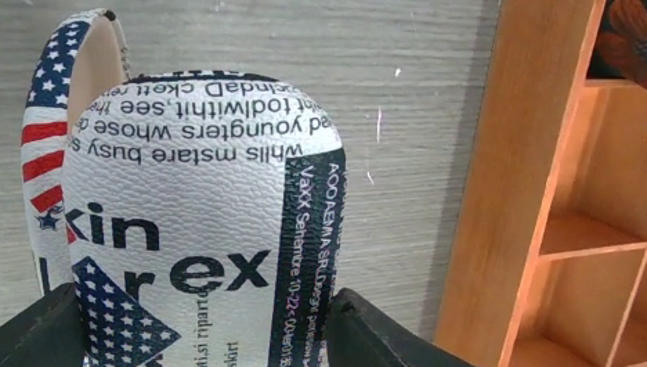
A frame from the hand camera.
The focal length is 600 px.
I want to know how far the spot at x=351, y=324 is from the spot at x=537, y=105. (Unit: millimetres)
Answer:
204 millimeters
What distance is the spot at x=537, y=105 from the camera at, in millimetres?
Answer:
297 millimeters
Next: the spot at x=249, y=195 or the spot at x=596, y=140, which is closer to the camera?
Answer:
The spot at x=249, y=195
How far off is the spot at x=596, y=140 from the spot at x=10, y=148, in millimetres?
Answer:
313 millimeters
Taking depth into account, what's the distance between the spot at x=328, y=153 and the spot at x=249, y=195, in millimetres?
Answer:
18 millimeters
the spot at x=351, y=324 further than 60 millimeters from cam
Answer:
Yes
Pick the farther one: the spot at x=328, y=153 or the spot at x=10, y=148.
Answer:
The spot at x=10, y=148
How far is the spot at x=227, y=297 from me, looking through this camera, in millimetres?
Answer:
124 millimeters
